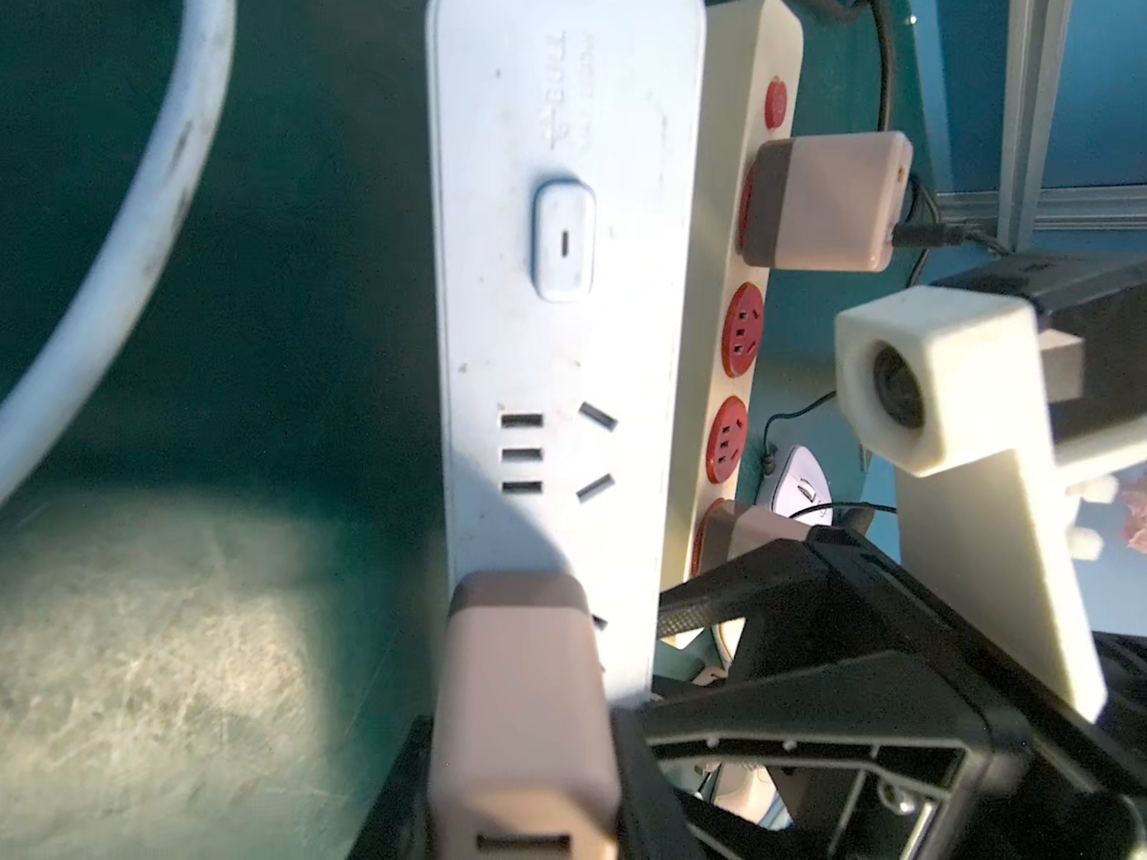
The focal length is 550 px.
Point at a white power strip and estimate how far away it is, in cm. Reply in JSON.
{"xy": [565, 49], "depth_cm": 7.5}
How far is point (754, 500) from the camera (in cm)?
36.9
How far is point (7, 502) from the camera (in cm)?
9.0
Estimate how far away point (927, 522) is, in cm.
14.1
